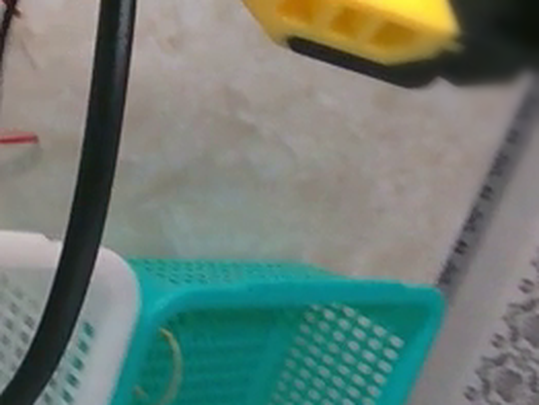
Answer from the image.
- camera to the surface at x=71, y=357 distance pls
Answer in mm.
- 417mm
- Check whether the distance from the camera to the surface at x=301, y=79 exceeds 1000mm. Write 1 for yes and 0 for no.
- 0
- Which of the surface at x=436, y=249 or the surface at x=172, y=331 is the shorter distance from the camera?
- the surface at x=172, y=331
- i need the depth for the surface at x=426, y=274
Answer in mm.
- 757mm
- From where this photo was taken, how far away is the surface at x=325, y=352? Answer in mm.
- 635mm
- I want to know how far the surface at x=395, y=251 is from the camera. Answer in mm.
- 711mm
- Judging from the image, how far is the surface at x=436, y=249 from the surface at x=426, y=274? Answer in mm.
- 25mm
